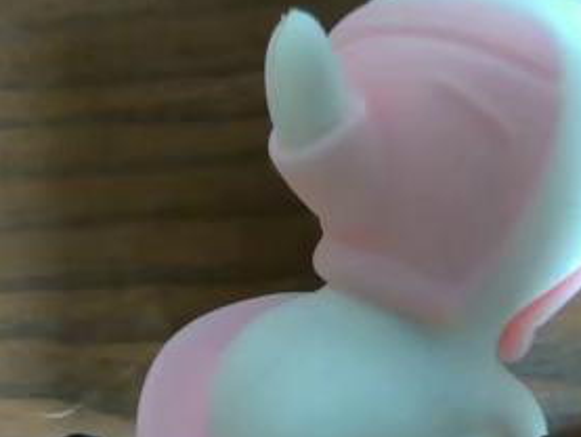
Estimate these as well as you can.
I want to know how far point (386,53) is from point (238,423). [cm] My estimate is 5.3 centimeters.
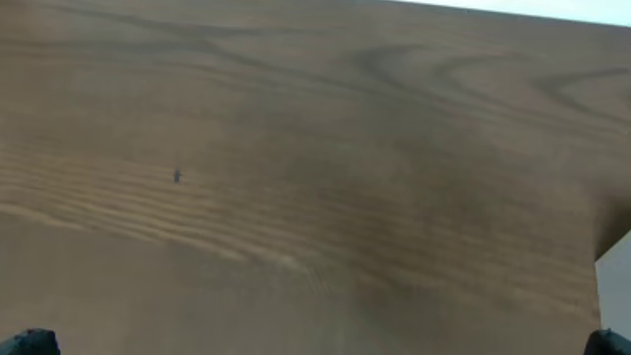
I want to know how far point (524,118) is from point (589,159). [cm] My estimate is 7.4 centimeters.
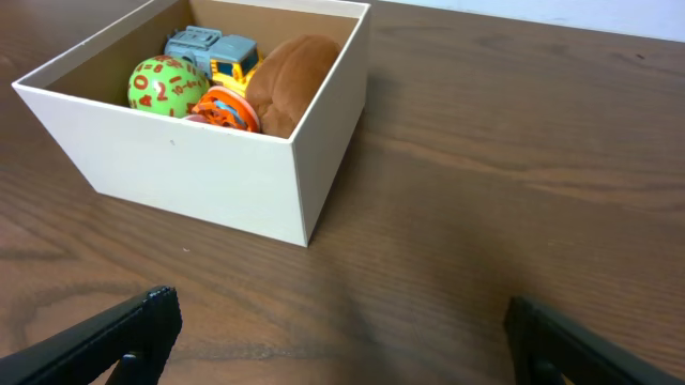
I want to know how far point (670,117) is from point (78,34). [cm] My estimate is 72.9 centimeters.
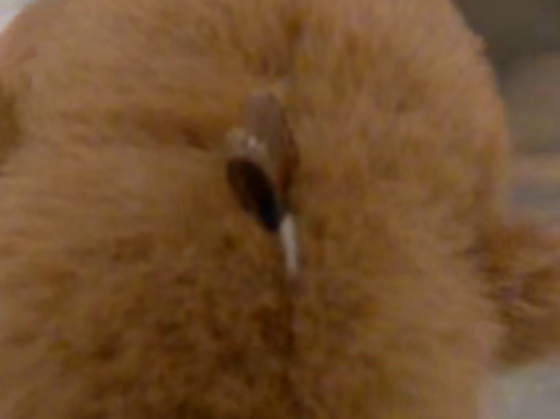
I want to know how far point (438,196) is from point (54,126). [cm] My estimate is 4.4 centimeters.
